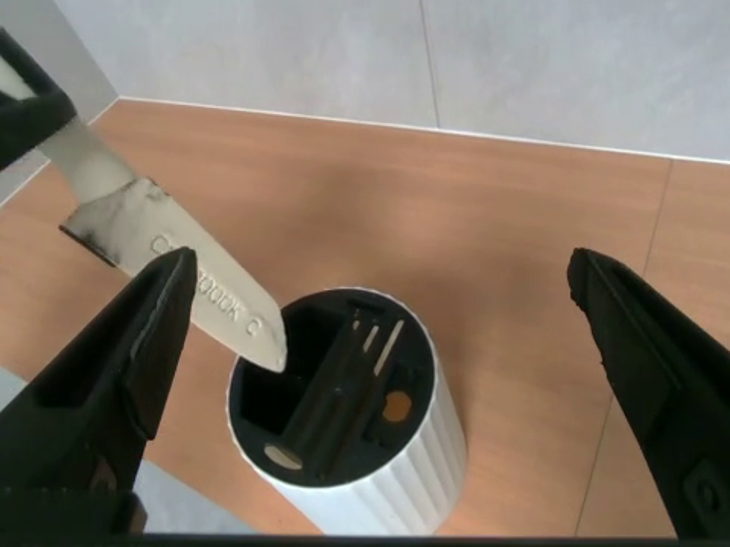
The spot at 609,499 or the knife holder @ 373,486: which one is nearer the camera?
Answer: knife holder @ 373,486
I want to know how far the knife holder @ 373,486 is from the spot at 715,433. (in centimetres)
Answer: 25.4
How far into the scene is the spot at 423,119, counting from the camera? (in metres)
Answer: 0.745
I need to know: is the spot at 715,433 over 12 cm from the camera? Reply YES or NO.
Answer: NO
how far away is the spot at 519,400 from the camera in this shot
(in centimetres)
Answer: 49.9
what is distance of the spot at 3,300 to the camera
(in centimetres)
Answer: 81.5
